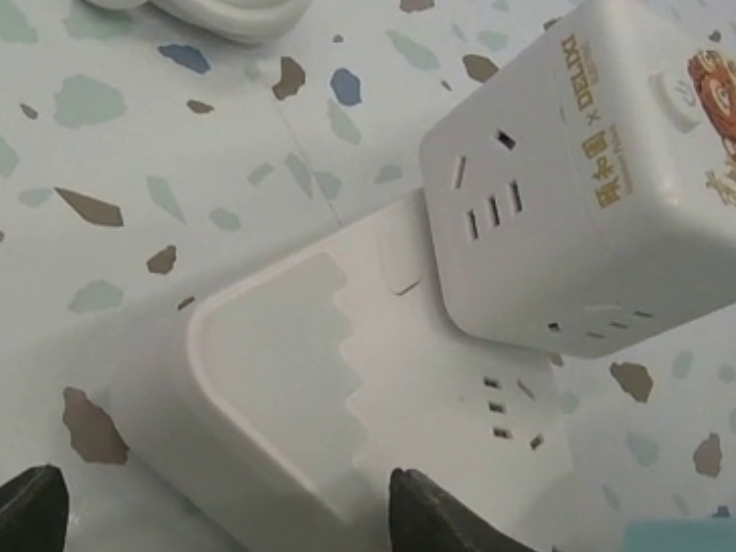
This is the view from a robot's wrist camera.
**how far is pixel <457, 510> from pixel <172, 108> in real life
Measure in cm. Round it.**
roughly 15 centimetres

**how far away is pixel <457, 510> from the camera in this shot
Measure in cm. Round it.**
roughly 12 centimetres

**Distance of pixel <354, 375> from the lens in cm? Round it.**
roughly 16 centimetres

